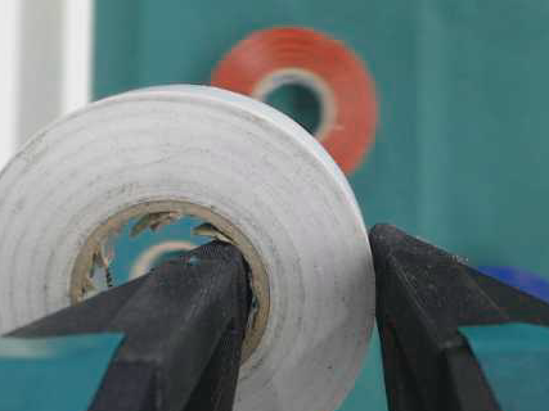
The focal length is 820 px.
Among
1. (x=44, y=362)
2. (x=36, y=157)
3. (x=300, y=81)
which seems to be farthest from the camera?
(x=300, y=81)

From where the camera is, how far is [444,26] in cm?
38.1

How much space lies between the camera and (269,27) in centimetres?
38.0

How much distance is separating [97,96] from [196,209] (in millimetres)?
255

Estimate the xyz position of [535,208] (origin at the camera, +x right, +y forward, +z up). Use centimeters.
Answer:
(12.1, 37.6, -0.1)

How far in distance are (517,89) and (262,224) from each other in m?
0.274

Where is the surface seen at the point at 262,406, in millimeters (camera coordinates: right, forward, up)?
(-2, 149, -37)

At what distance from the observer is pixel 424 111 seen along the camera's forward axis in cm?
37.8

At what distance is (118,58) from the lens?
379 millimetres

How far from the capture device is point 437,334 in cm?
9.6

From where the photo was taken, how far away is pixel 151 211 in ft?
0.450

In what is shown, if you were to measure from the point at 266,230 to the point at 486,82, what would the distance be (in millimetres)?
268

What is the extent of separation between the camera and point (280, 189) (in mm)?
136

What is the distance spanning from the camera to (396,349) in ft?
0.410

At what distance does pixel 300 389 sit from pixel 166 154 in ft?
0.162

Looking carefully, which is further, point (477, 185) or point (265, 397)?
point (477, 185)

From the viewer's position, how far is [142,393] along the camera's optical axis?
0.083 metres

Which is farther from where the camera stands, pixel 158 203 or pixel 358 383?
pixel 358 383

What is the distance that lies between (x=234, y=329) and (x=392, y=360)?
0.026 meters

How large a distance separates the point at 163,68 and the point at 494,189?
0.532 ft

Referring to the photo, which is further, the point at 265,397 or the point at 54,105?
the point at 54,105

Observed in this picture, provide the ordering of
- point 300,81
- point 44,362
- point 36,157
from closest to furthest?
point 44,362 → point 36,157 → point 300,81

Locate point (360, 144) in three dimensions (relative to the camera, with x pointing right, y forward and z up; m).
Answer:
(0.038, 0.358, 0.027)
